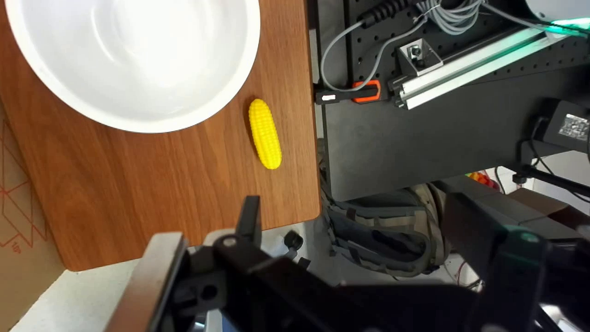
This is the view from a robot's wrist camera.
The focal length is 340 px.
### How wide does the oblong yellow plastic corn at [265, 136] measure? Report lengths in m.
I'd estimate 0.030 m.

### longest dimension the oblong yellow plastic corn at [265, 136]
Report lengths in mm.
I'd guess 89 mm.

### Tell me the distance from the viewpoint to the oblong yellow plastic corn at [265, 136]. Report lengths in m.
0.410 m, roughly.

